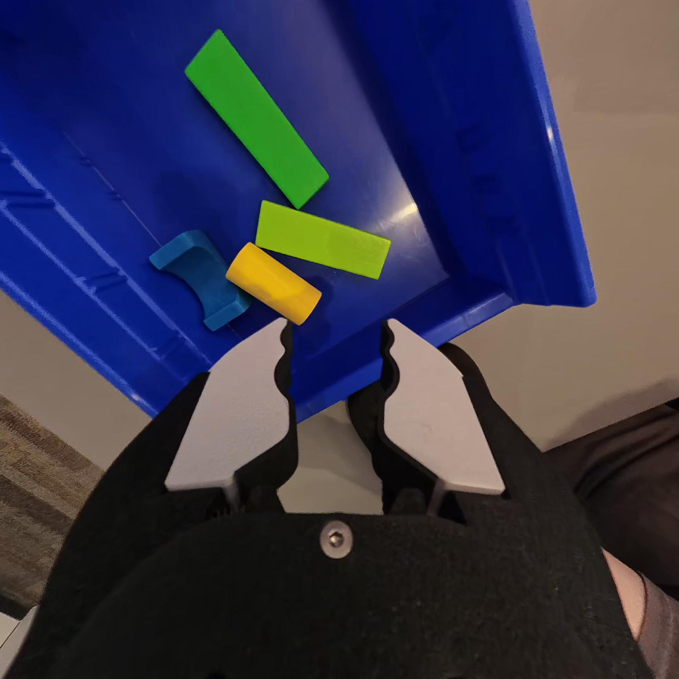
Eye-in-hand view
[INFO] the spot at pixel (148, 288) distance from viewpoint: 17.6 cm.
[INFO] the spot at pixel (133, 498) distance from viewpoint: 5.8 cm.
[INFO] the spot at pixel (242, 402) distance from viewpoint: 8.1 cm.
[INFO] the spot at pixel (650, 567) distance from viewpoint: 28.7 cm.
